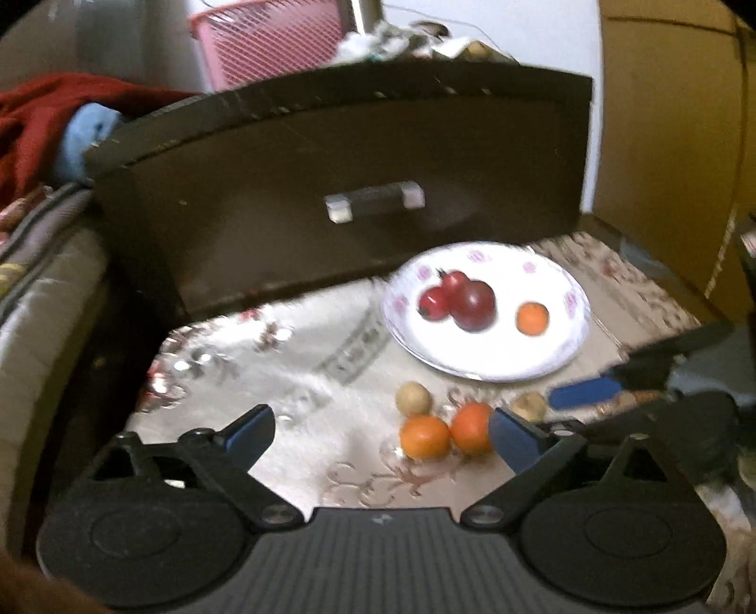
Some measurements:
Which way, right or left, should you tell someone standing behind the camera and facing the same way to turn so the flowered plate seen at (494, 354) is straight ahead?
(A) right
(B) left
(A)
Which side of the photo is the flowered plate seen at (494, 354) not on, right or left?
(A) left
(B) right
(A)
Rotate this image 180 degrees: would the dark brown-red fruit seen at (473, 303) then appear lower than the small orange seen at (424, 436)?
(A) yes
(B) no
(A)
